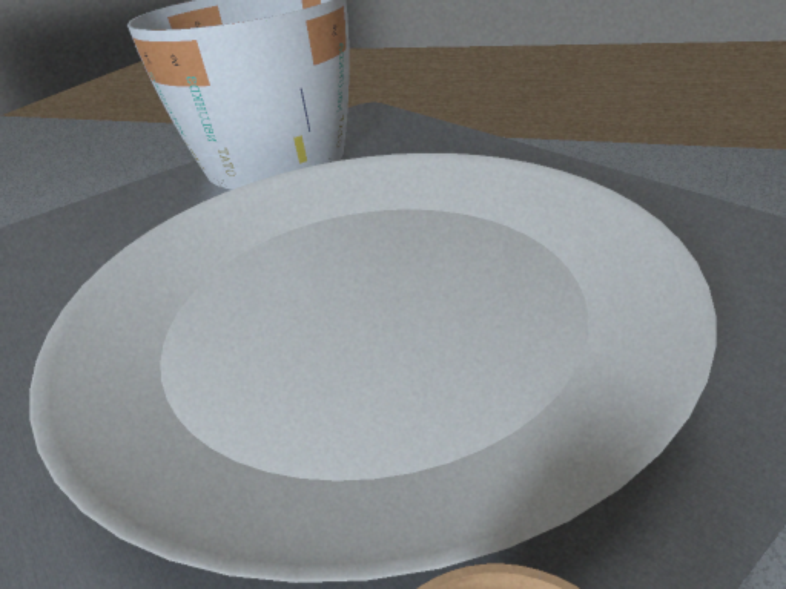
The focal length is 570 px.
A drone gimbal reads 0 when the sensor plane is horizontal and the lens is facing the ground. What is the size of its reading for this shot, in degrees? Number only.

55

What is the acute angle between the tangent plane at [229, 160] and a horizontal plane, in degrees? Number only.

76

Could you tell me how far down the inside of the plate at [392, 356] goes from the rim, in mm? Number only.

17

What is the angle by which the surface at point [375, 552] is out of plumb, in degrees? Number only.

66

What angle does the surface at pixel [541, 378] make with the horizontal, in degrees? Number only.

0

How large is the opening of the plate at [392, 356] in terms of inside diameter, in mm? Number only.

262

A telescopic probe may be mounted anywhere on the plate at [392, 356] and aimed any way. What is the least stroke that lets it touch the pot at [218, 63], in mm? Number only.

26

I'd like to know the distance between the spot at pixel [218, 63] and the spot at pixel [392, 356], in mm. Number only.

206

